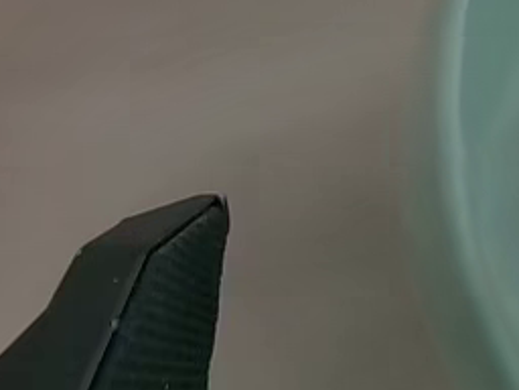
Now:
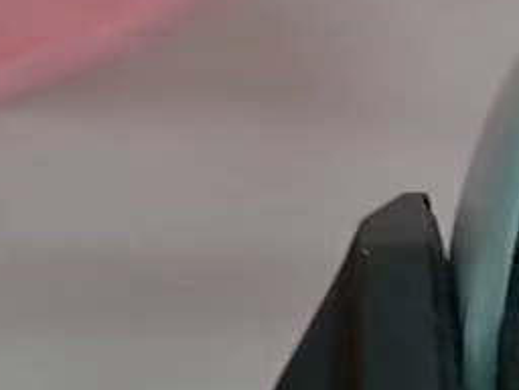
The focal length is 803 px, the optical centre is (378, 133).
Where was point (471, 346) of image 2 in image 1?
moved
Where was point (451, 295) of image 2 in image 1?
on the gripper
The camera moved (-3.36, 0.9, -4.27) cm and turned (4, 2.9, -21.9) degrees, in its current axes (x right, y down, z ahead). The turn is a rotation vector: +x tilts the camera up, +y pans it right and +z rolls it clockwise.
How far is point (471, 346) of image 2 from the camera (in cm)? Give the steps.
Same point in image 1: it moved, so can't triangulate
Estimated depth ≈ 7.0 cm
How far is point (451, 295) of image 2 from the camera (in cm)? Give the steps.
Same point in image 1: it moves with the camera, so can't triangulate
Estimated depth ≈ 7.2 cm
